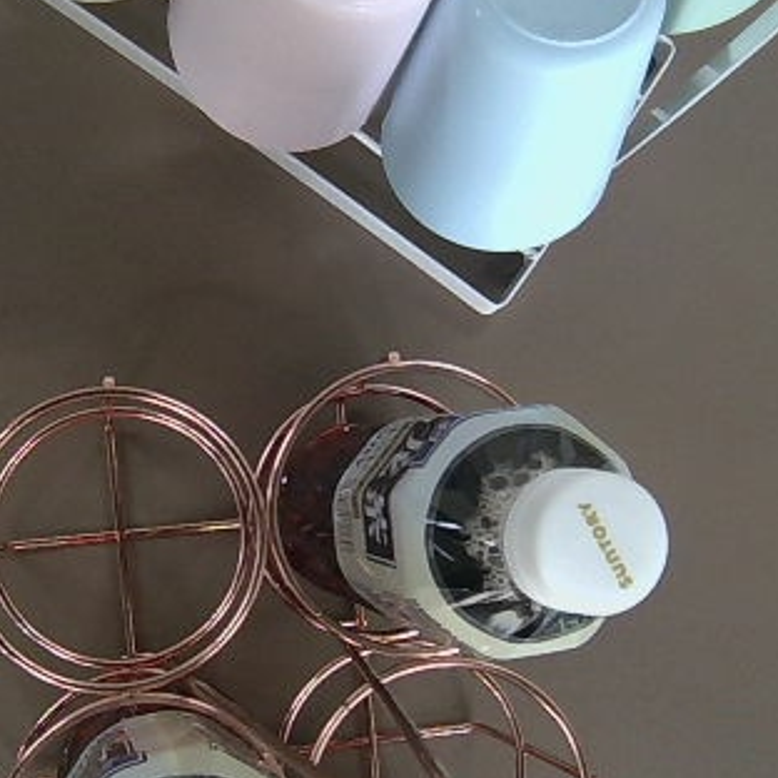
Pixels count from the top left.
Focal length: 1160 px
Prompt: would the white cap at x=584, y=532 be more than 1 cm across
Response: yes

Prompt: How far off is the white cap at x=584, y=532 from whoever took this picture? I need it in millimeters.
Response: ~237 mm

